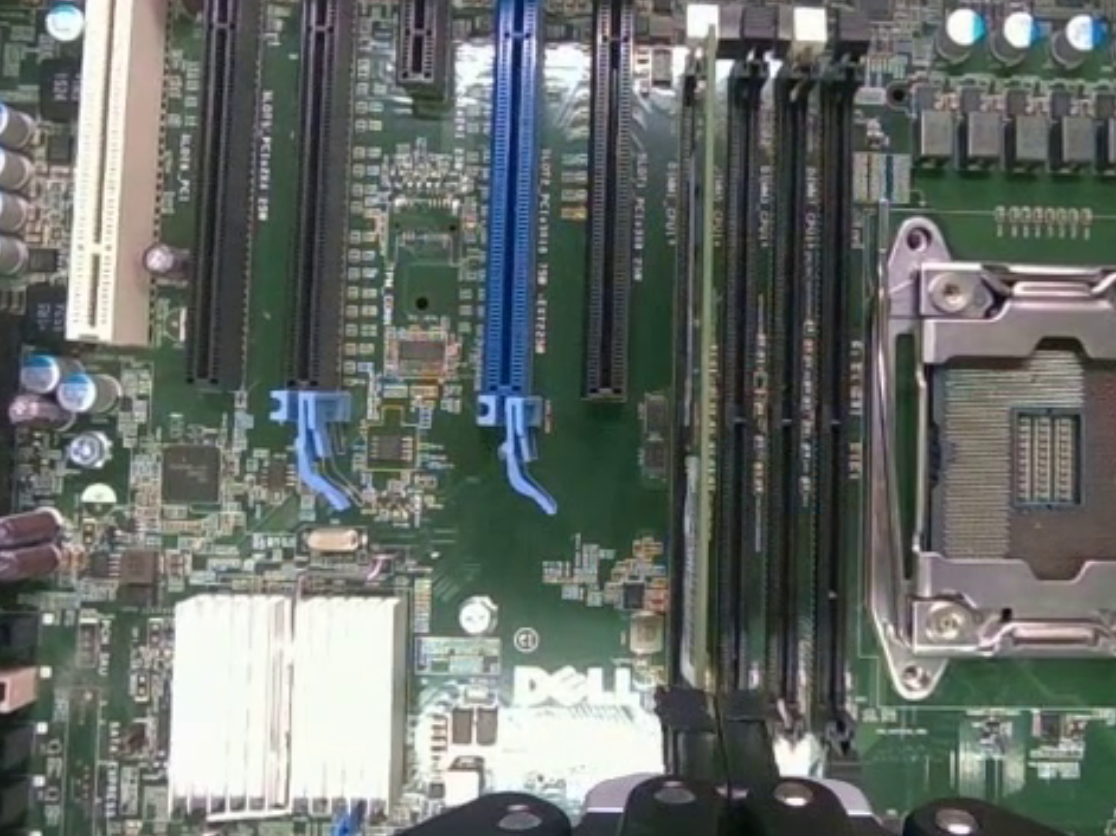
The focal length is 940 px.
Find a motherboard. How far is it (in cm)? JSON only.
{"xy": [593, 256], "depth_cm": 20.0}
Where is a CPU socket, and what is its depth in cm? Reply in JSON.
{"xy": [1053, 493], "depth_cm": 20.2}
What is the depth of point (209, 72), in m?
0.20
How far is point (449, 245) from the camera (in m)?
0.20
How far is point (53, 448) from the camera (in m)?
0.20
